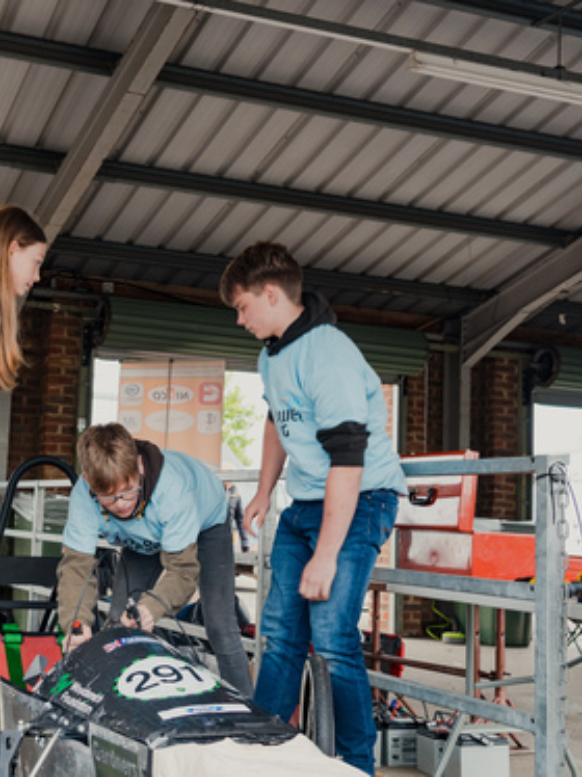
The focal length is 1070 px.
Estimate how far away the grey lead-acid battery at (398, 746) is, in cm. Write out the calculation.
Endpoints: (395, 719), (395, 767)
Real span ≈ 18.7 cm
Span in the image = 767 - 719 = 48 px
Distance from the camera = focal length · real span / span in the image = 1070 · 18.7 / 48 = 416.9 cm
